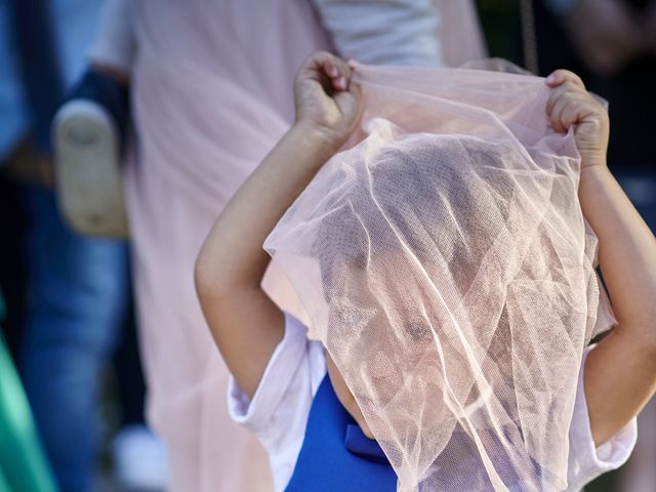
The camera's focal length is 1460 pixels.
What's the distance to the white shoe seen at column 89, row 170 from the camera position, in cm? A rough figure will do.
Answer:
147 centimeters.
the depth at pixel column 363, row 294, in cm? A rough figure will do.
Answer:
110 centimeters.
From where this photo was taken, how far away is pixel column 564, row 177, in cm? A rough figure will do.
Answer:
113 centimeters.
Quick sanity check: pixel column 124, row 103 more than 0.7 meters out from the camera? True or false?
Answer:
True.
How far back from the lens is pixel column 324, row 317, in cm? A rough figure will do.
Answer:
112 centimeters.
